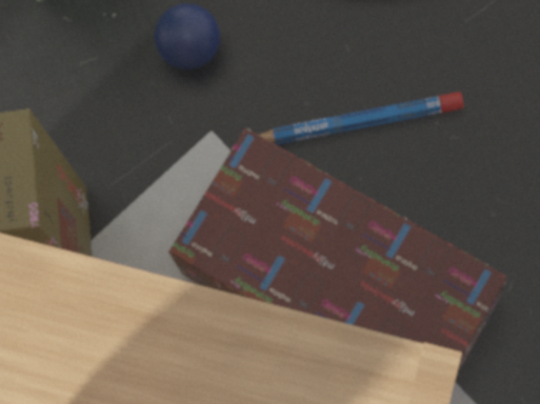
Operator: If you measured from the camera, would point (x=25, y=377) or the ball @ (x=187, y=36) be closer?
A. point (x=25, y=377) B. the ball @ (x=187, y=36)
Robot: A
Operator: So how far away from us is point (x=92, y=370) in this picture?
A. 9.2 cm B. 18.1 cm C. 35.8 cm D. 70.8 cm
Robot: D
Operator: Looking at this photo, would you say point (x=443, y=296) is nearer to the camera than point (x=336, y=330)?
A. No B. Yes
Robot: A
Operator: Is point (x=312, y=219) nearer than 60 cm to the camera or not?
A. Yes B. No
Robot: B
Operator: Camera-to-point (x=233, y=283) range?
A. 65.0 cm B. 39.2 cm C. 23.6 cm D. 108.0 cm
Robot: D
